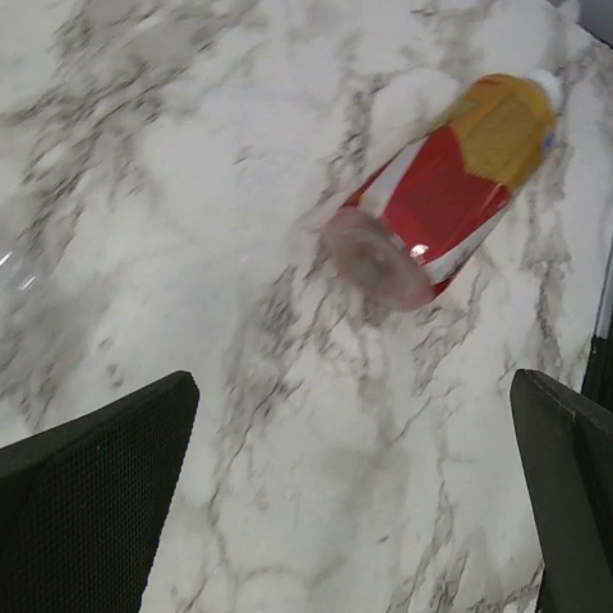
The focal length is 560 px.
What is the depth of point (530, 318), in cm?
36.2
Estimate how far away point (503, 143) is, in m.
0.295
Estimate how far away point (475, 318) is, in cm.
34.5
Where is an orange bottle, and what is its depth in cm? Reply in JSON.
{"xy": [406, 230], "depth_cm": 25.6}
